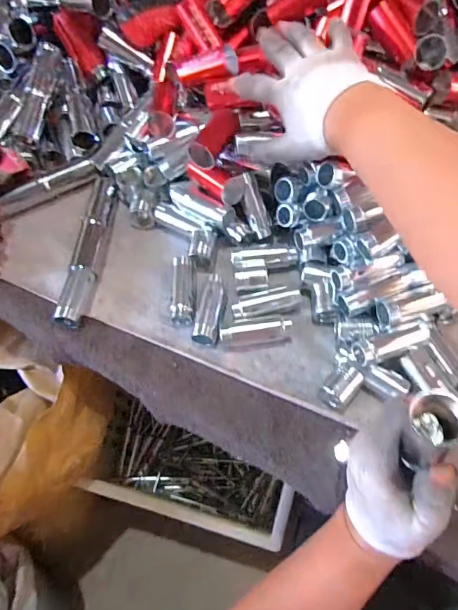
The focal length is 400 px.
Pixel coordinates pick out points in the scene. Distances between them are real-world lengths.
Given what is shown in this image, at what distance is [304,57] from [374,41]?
0.372 ft

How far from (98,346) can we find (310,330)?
0.211 metres

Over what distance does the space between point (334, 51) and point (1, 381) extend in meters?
0.780

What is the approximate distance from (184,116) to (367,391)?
0.384m

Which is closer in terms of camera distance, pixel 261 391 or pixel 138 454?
pixel 261 391

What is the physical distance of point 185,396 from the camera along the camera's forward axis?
377 mm

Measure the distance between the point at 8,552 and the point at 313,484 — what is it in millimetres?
547

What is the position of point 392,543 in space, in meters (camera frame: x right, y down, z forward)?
(0.108, 0.159, 0.250)

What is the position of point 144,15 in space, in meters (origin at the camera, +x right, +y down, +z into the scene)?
(-0.095, -0.329, 0.492)

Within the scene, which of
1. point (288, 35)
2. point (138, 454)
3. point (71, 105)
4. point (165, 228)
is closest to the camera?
point (288, 35)

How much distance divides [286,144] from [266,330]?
0.175 meters

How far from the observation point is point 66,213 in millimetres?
513

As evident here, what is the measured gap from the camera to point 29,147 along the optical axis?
52.4 centimetres

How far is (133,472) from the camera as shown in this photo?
756mm

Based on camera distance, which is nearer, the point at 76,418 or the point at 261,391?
the point at 261,391

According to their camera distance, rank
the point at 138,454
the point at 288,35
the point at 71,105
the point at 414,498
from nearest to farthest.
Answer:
1. the point at 414,498
2. the point at 288,35
3. the point at 71,105
4. the point at 138,454

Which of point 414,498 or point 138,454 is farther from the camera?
point 138,454

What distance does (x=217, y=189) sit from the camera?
43.4 cm

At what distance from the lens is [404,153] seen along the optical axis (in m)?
0.293

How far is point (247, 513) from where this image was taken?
0.722 meters

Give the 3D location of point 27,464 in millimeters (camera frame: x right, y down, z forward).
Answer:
(-242, 194, 496)

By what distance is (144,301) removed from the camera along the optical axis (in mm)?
431

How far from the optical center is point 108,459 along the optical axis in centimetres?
71.1
